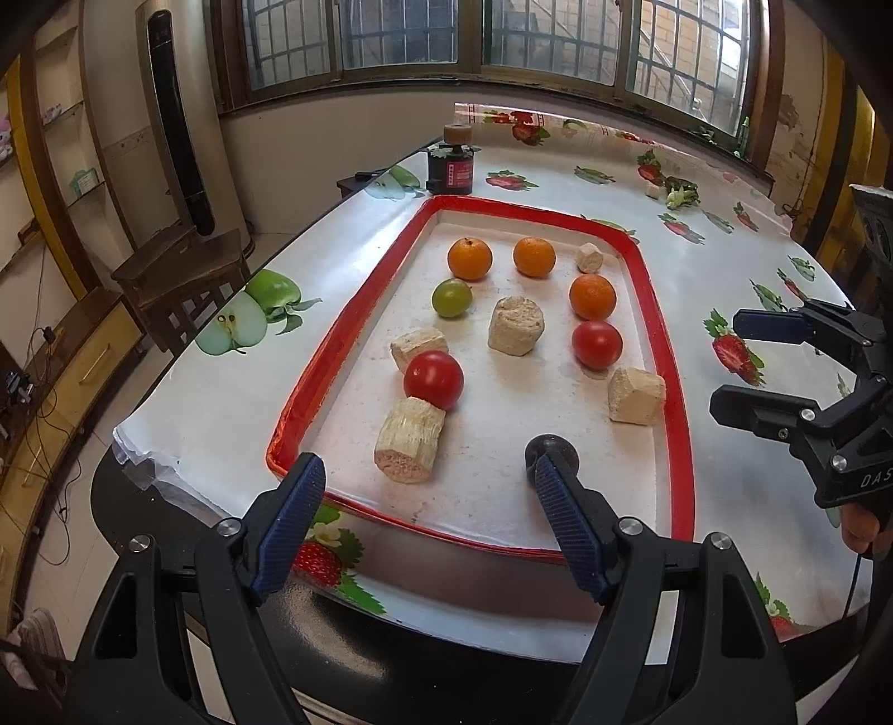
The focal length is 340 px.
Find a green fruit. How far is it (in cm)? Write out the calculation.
Location: (452, 298)
Opposite edges: (437, 314), (466, 284)
Size in pixels = √((466 - 437)² + (314 - 284)²) = 42 px
Actual size ≈ 2.9 cm
Distance = focal length · actual size / size in pixels = 340 · 2.9 / 42 = 23.5 cm
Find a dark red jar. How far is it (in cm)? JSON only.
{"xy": [450, 167], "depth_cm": 36.2}
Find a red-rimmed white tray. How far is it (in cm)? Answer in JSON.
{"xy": [673, 409], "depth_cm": 16.2}
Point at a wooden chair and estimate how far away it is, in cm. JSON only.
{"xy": [179, 273], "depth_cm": 86.9}
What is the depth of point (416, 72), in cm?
110.6
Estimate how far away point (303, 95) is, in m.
1.190
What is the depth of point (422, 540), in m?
0.143
